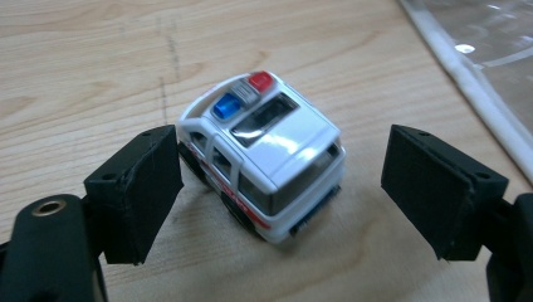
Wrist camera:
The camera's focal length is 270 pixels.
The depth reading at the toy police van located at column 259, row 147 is 0.087m.
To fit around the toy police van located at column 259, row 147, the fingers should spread 0.058m.
